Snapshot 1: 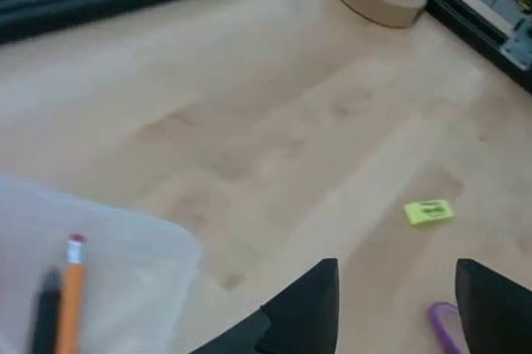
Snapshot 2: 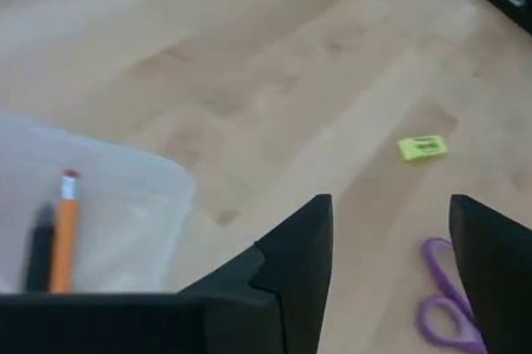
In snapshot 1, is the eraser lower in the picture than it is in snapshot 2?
yes
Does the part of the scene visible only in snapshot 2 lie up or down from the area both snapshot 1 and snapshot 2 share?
down
